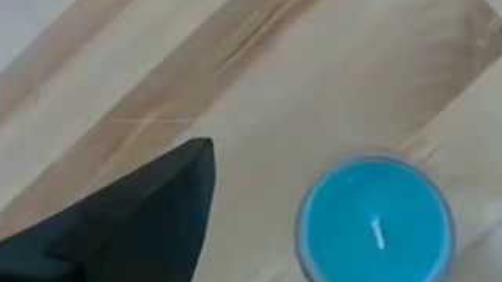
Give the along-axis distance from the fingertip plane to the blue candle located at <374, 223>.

42 millimeters

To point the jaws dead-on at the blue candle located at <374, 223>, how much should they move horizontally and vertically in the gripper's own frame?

right: 8 millimeters, then down: 48 millimeters

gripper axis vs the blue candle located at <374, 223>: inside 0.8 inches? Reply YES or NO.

NO

